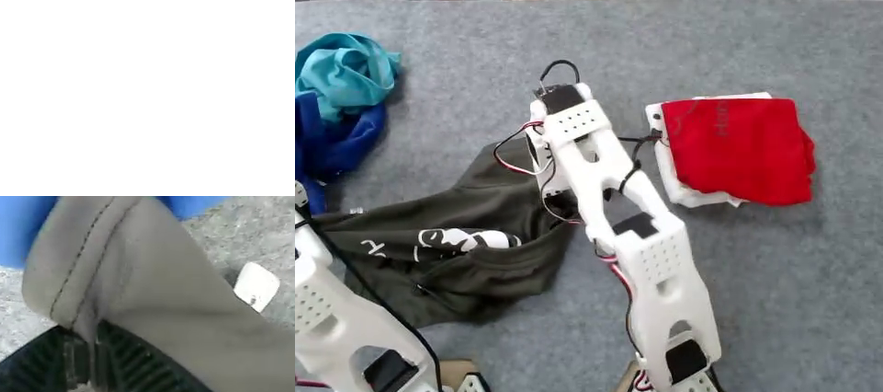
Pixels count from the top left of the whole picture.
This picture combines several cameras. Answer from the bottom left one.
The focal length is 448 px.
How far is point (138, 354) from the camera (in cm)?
10.8
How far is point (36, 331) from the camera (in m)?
0.19
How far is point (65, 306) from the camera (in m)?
0.13
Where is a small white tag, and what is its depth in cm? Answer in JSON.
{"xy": [256, 286], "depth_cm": 17.0}
